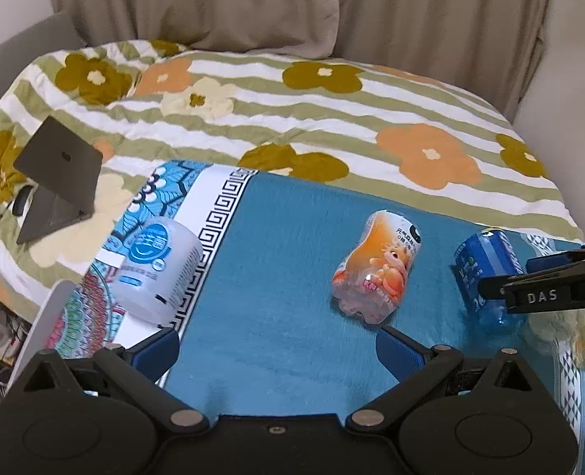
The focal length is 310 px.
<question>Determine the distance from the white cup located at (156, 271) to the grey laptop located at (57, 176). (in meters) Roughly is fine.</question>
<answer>0.55 m.</answer>
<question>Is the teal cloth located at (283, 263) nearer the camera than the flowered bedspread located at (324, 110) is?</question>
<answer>Yep.</answer>
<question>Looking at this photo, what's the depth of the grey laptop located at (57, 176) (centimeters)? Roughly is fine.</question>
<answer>53 cm.</answer>
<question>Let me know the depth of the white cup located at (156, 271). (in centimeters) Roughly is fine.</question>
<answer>22 cm.</answer>
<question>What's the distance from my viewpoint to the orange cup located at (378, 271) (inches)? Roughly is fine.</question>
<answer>9 in.</answer>
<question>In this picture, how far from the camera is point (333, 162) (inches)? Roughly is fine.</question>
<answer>27 in.</answer>
